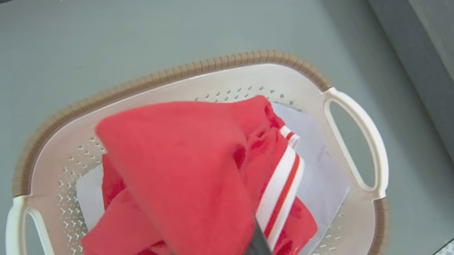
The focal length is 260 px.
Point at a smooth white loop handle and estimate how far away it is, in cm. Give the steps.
Location: (336, 97)
Endpoints: (335, 88), (385, 193)
Span in the image = √((385 - 335)² + (193 - 88)²) = 116 px
Physical span ≈ 10.7 cm
Depth = focal length × physical span / span in the image = 260 × 10.7 / 116 = 24.0 cm
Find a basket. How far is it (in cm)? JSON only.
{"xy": [222, 79], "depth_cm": 25.5}
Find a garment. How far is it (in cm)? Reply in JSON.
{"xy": [324, 186], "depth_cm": 29.1}
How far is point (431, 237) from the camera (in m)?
0.407
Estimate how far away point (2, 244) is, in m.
0.306
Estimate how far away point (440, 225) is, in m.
0.414
